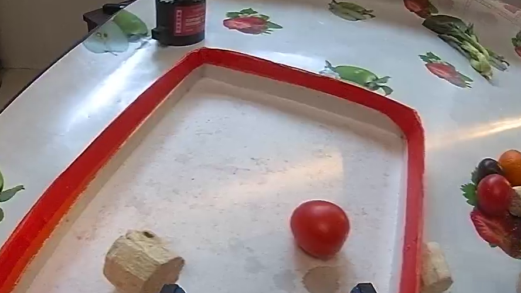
[request] Which way should the gripper drift, left or right, to steer clear of the orange at pixel (514, 164)?
[reply] Left.
[request] If a scanner swept across the photo starting from its left edge, which would it reach first, the orange at pixel (514, 164) or the red tomato at pixel (319, 222)?
[reply] The red tomato.
[request] If you read the image row by row starting at the bottom edge, which of the orange at pixel (514, 164) or the red tomato at pixel (319, 222) comes up first?
[reply] The red tomato.
